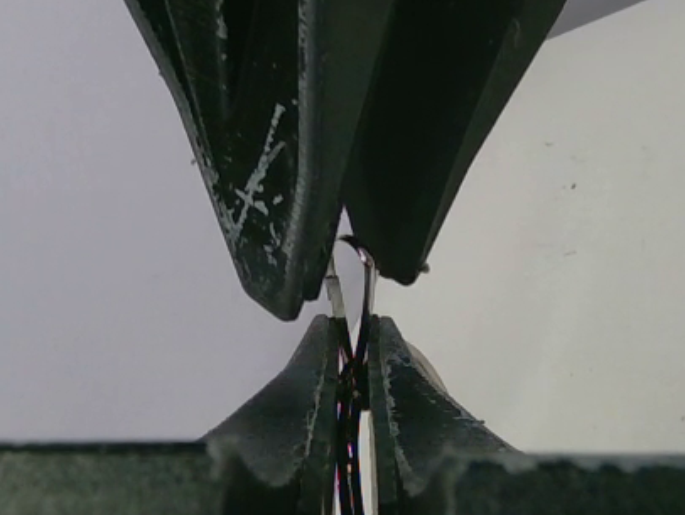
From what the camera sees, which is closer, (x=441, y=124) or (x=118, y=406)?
(x=441, y=124)

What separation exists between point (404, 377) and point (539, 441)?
400mm

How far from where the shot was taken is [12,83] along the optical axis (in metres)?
0.636

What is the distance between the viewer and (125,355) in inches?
26.63

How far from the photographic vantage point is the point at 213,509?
33 mm

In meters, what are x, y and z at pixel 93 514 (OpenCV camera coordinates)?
(-0.012, 0.013, 0.033)

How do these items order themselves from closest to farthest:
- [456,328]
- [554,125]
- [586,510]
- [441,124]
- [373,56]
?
[586,510] < [373,56] < [441,124] < [456,328] < [554,125]

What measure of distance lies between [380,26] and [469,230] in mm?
599

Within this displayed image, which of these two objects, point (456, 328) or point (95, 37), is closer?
point (456, 328)

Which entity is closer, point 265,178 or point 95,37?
point 265,178

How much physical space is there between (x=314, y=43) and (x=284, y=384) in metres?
0.051

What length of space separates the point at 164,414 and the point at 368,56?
2.150ft

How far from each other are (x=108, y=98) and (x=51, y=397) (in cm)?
30.1

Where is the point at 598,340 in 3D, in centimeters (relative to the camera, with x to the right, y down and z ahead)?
(18.4, 5.9, 47.0)

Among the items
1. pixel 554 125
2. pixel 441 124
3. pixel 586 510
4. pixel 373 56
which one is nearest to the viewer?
pixel 586 510

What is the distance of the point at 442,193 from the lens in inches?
5.08

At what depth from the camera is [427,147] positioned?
0.129 meters

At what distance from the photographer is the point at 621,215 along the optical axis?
0.515 m

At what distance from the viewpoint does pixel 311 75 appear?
0.092m

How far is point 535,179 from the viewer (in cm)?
63.1

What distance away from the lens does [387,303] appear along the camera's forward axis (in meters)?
0.744

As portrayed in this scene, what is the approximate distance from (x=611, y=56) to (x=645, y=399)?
1.214ft

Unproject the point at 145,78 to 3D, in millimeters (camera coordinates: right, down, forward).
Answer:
(-205, -187, 693)
